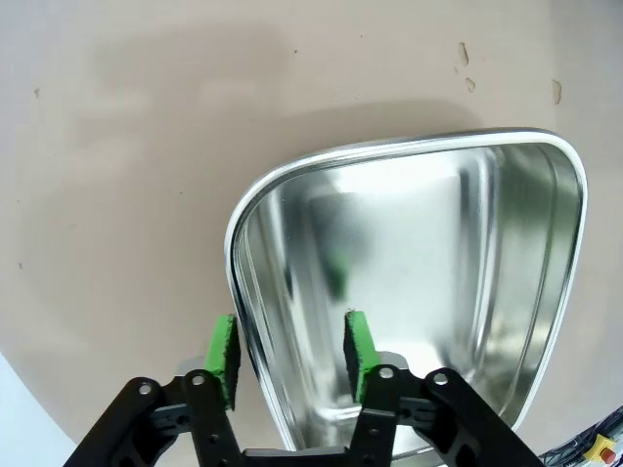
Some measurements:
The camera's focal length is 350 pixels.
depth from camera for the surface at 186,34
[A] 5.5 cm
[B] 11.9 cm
B
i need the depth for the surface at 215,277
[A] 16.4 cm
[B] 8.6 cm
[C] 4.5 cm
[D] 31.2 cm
A
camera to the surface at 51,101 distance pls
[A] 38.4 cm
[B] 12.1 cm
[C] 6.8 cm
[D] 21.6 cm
B
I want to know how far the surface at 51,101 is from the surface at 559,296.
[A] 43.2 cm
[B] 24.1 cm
B
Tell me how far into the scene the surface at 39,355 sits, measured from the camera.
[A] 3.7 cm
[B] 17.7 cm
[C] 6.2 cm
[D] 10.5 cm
B
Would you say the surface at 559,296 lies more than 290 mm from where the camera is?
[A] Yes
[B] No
B
